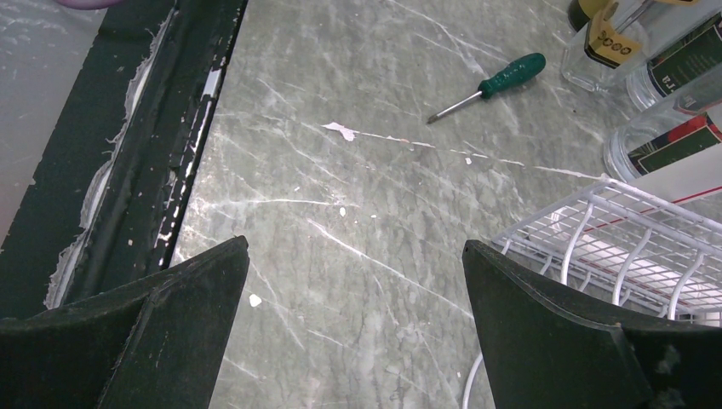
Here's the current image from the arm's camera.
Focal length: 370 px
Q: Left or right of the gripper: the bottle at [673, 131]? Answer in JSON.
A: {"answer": "right"}
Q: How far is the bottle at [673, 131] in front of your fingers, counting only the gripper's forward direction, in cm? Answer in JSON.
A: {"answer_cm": 18.4}
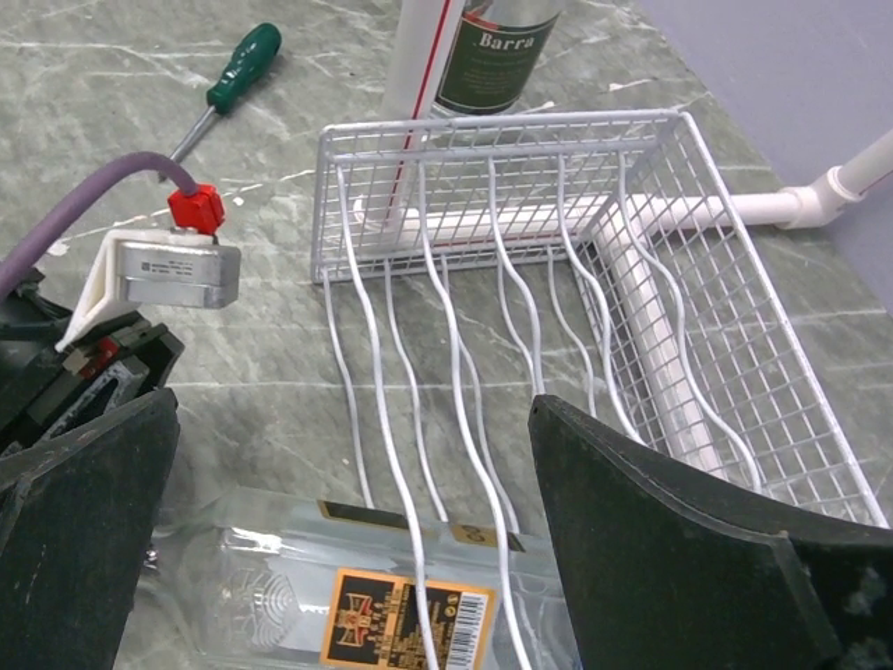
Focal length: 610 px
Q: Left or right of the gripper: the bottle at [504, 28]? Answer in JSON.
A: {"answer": "right"}
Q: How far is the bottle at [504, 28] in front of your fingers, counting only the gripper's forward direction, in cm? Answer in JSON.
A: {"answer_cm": 32.4}
